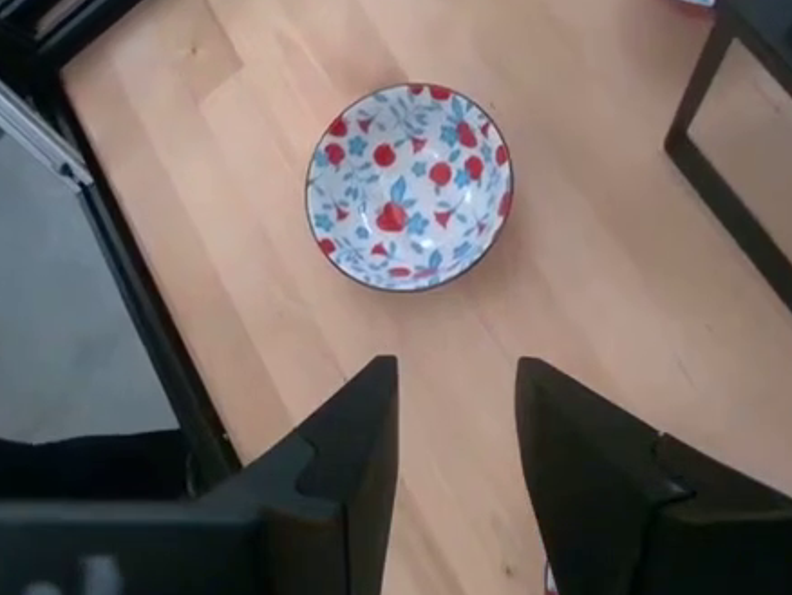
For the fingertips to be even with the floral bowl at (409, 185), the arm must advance 28.2 cm.
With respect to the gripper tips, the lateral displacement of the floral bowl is 0.8 cm to the left.
